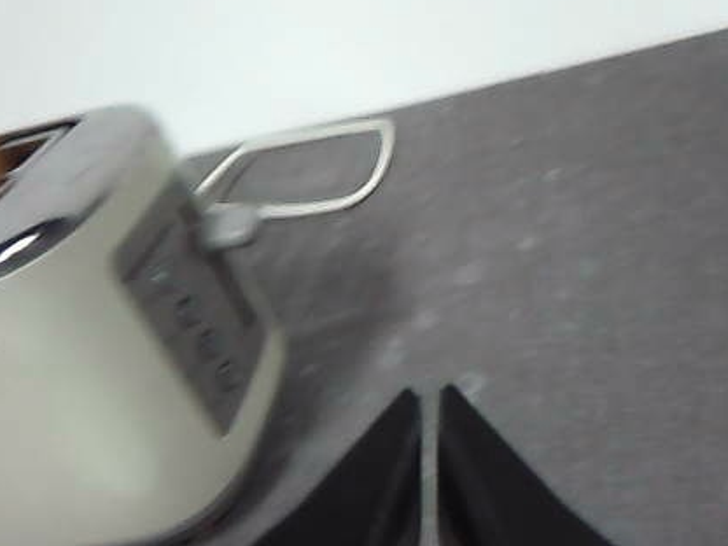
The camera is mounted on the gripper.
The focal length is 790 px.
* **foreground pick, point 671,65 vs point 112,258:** Point 112,258
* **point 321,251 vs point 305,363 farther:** Point 321,251
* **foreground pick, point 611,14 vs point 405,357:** Point 405,357
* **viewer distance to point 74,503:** 371 mm
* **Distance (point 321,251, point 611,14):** 337 mm
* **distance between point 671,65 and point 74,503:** 545 mm
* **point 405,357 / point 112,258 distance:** 186 mm
